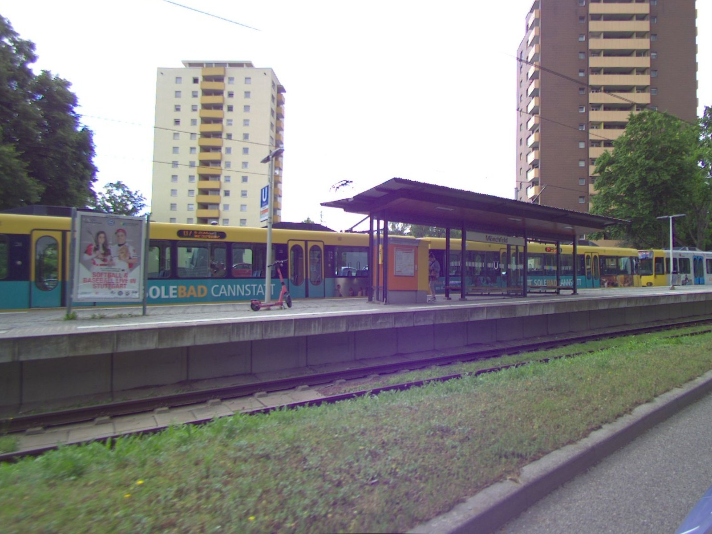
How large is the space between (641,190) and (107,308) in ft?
140

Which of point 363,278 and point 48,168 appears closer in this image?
point 363,278

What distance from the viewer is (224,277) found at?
47.9ft

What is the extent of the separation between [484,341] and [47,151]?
2317 cm

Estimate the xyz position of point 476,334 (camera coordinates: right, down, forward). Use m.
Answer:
(3.37, 1.82, 12.16)

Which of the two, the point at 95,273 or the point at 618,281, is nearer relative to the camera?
the point at 95,273

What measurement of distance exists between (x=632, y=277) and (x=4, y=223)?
30767mm

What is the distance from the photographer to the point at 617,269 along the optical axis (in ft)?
88.4

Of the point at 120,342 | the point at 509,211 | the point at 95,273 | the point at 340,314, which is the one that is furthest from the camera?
the point at 509,211

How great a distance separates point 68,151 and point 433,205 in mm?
16505

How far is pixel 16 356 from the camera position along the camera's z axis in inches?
256

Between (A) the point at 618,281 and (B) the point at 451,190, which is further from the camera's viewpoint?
(A) the point at 618,281

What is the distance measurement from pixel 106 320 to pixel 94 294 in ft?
4.65

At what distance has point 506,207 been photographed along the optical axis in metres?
14.4

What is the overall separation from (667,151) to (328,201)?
1519 inches

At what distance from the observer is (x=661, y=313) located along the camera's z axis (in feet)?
57.7

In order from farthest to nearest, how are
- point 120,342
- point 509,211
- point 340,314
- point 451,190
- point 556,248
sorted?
point 556,248, point 509,211, point 451,190, point 340,314, point 120,342

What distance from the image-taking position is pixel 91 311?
11205 millimetres

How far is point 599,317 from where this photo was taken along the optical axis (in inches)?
601

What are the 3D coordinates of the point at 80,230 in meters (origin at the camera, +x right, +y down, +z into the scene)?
(-5.84, -0.75, 9.64)

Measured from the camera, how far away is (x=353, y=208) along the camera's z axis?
14.6 metres

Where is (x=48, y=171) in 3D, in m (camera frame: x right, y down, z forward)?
(-13.14, -3.93, 19.45)

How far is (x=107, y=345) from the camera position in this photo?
706 centimetres
